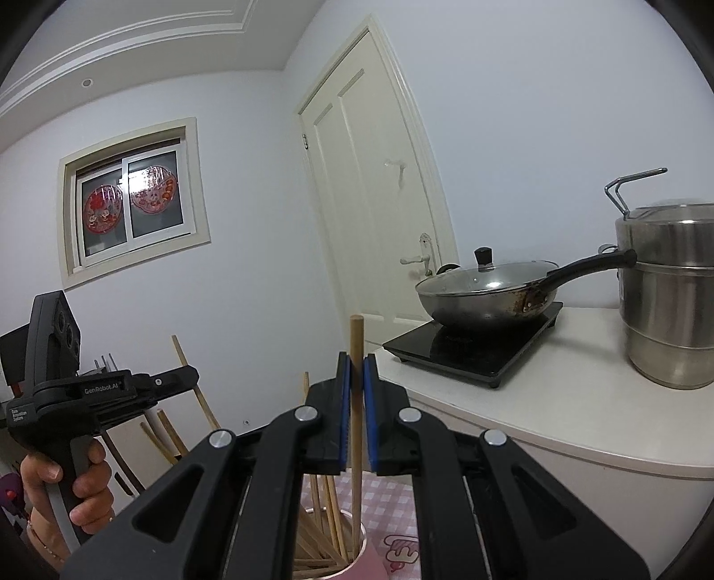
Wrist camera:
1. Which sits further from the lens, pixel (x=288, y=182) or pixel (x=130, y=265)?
pixel (x=288, y=182)
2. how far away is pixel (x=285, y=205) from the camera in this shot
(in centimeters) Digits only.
159
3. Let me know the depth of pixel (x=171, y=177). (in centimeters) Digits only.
131
